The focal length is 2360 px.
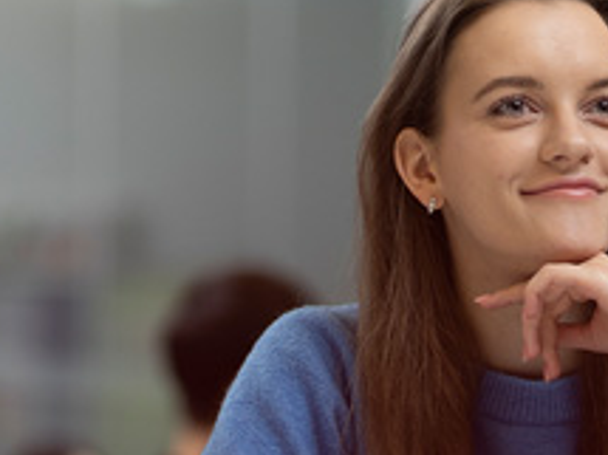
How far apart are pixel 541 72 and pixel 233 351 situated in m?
1.41

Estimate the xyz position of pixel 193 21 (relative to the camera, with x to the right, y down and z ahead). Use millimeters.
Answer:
(-367, -690, 7969)

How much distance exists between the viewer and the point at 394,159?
2103 millimetres

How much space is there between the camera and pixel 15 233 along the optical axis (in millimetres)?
7444

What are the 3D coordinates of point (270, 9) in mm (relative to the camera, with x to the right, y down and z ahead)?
(-116, -750, 8182)

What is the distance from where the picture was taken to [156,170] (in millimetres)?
7792

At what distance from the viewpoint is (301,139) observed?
26.9 ft

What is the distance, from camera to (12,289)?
7444 mm

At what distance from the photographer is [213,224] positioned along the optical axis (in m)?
7.88

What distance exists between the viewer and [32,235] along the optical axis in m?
7.48

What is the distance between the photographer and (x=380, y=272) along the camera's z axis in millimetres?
2077

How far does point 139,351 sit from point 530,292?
571 centimetres

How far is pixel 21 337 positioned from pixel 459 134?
557cm

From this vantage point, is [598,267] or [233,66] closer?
[598,267]

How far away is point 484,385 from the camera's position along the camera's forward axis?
202 centimetres

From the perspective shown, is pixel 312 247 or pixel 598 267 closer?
pixel 598 267

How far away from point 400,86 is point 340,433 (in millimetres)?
325

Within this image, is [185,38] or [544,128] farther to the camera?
[185,38]

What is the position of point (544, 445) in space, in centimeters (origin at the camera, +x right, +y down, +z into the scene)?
(20, 18, 199)

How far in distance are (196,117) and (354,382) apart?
19.7 ft

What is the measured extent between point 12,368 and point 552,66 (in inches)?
220
